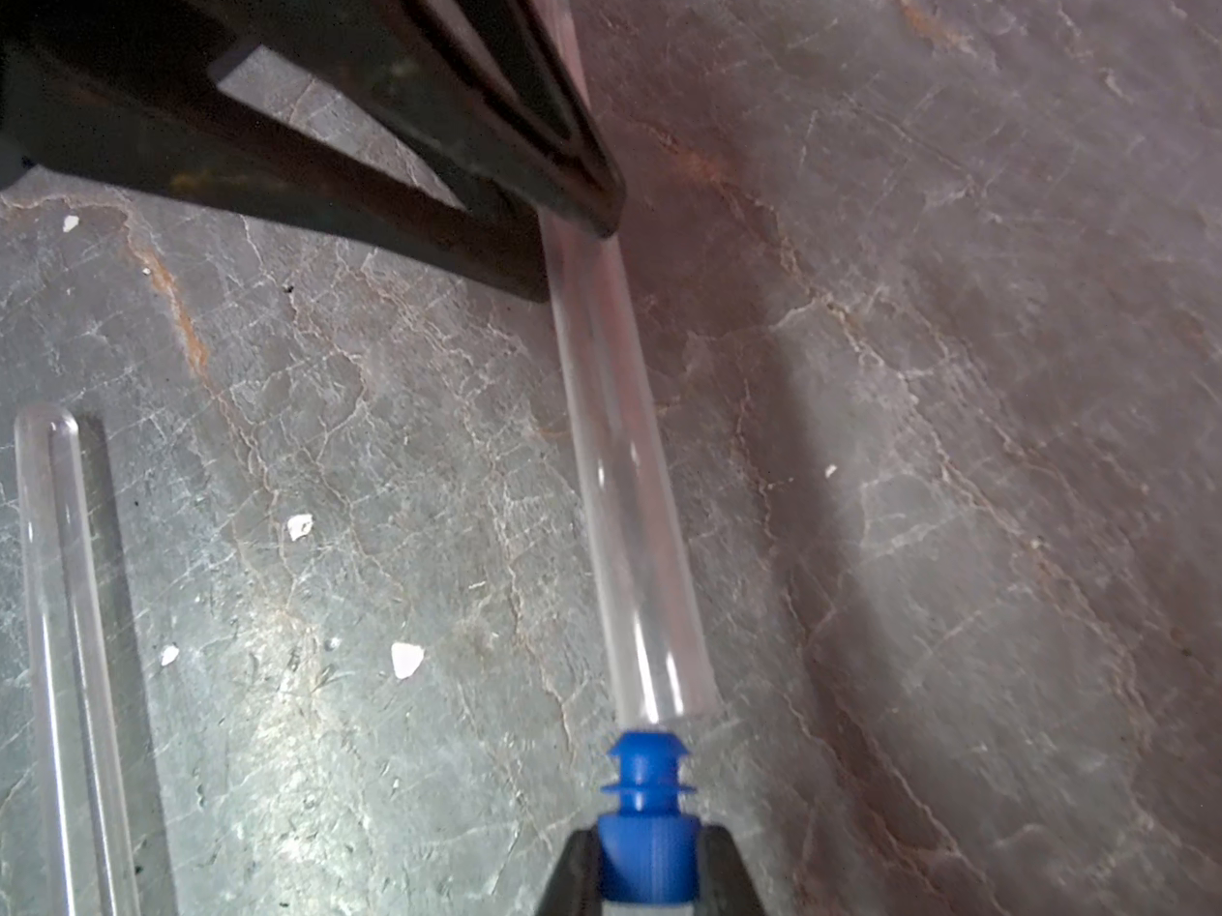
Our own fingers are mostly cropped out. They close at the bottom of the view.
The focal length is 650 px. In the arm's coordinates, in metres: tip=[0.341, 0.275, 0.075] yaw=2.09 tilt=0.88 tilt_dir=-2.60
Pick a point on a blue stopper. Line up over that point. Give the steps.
Blue stopper: pixel (641, 758)
Where the gripper would land: (644, 877)
Offset right in the image ≈ 0.000 m
Offset up in the image ≈ 0.015 m
Image right, in the arm's axes = (cos(yaw), sin(yaw)) = (cos(2.09), sin(2.09)) = (-0.496, 0.868)
Image up, in the arm's axes = (-sin(yaw), cos(yaw)) = (-0.868, -0.496)
Move = offset right × image right + offset up × image up = 0.000 × (-0.496, 0.868) + 0.015 × (-0.868, -0.496) = (-0.013, -0.007) m
Goal = tip + move = (0.341, 0.275) + (-0.013, -0.007) = (0.328, 0.268) m
Distance to move = √((-0.013)² + (-0.007)²) = 0.015 m
Lined up before moving (within 0.02 m)? 0.015 < 0.02, so yes
